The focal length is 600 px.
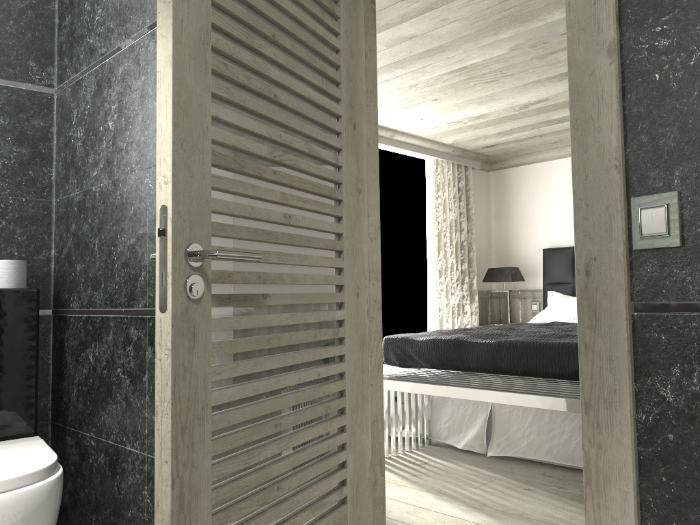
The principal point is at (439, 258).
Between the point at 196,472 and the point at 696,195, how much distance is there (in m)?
1.40

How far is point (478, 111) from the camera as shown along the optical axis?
551 cm

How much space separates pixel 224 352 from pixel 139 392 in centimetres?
93

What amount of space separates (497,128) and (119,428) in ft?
15.1

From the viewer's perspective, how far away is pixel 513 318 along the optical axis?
7.48 m

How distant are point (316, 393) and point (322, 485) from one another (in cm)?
32

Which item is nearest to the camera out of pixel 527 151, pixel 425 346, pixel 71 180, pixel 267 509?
pixel 267 509

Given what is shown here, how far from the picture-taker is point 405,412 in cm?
428

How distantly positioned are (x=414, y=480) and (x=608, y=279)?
2.50 meters

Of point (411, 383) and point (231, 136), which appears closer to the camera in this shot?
point (231, 136)

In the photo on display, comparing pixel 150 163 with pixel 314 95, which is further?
pixel 150 163

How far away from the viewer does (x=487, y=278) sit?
7.19 m

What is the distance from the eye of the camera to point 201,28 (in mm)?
1614

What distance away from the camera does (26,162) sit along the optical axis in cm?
295

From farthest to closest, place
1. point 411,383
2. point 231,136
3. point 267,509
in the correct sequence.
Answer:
point 411,383
point 267,509
point 231,136

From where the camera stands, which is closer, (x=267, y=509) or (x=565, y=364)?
(x=267, y=509)

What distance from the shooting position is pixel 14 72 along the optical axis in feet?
9.66

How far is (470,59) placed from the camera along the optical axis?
4.30 meters

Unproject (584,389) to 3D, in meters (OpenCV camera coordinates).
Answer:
(0.38, 0.34, 1.56)

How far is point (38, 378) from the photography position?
2.93m

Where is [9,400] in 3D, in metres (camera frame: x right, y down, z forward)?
(-1.91, 0.63, 2.65)

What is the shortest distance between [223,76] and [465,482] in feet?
8.82

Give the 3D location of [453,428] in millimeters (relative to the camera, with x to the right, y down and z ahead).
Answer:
(99, 1225, 4280)
